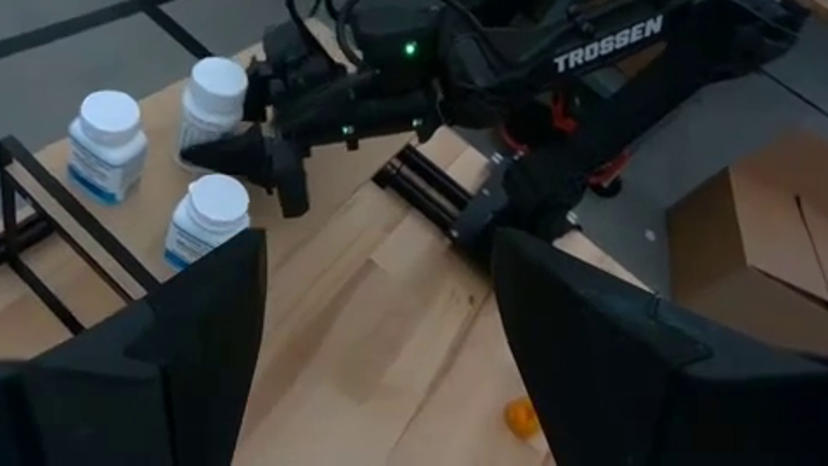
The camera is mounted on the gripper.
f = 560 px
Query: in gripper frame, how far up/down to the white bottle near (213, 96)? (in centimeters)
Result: Down by 4.4 centimeters.
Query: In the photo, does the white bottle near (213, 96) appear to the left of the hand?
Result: Yes.
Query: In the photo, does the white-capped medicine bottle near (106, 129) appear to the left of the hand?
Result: Yes.
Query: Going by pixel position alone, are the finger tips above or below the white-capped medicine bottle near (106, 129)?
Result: Below.
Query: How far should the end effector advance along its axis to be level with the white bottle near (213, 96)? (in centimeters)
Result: 31.9 centimeters.
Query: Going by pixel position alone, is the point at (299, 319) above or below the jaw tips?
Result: Below.
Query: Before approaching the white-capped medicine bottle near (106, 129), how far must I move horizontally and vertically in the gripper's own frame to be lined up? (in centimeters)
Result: Left by 16.7 centimeters, then down by 5.5 centimeters.
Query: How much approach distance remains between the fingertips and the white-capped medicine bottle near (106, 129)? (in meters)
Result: 0.269 meters.
